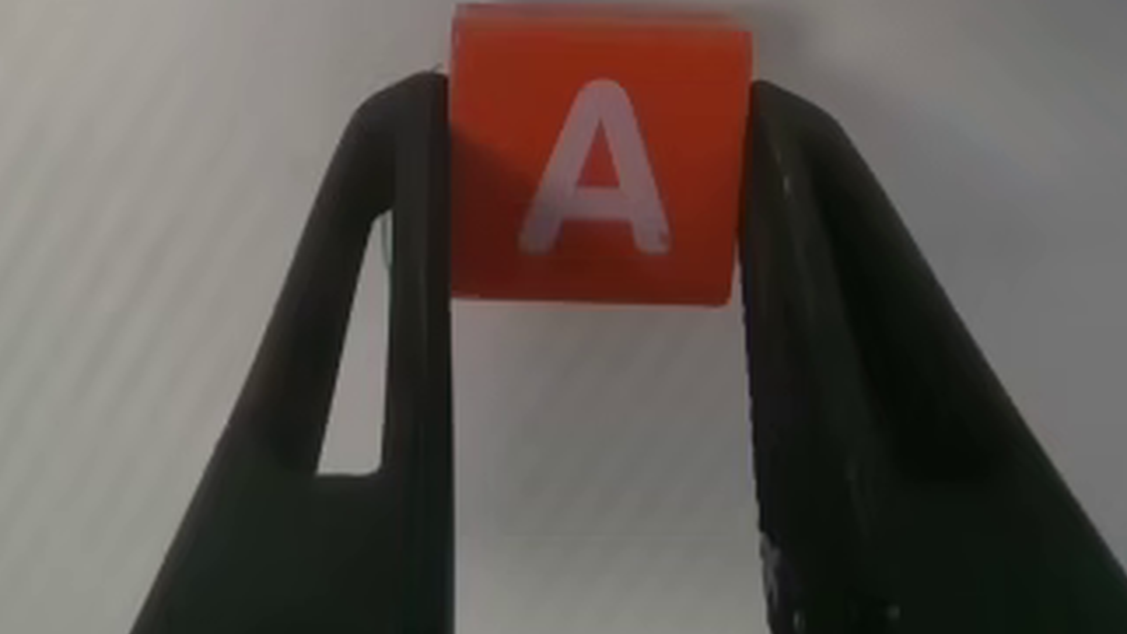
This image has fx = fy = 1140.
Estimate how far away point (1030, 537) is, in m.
0.07
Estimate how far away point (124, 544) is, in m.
0.14
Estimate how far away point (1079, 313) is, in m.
0.14
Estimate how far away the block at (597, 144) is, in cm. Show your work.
Real size ≈ 3.0 cm
Opposite edges: (591, 303), (603, 9)
Size in the image = √((603 − 591)² + (303 − 9)²) = 294 px
Depth = focal length × real size ÷ size in the image = 1140 × 3.0 ÷ 294 = 11.6 cm
